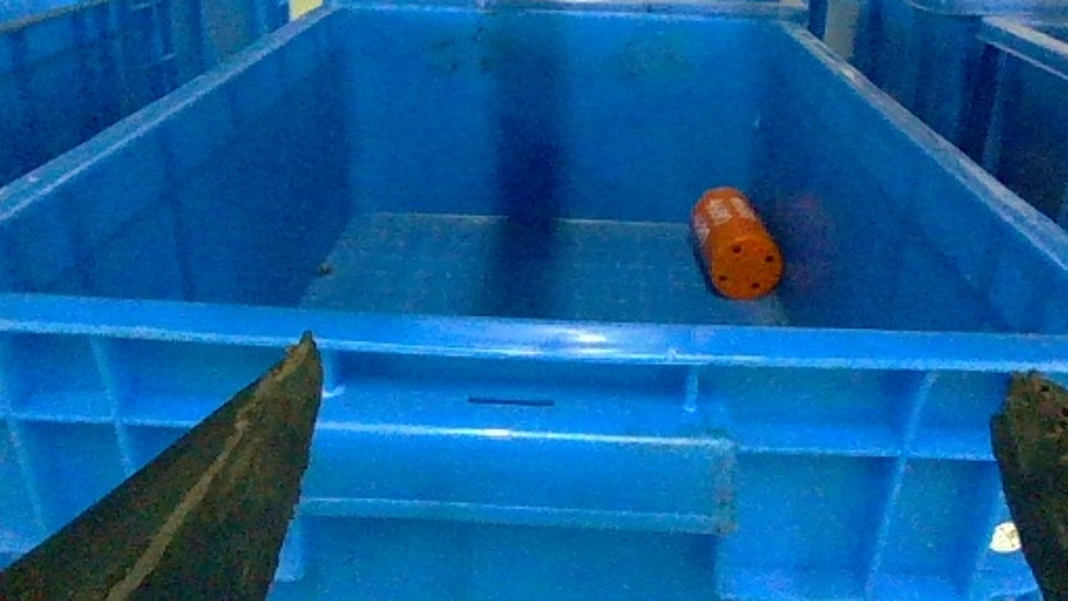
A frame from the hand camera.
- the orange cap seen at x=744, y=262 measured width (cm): 4.1
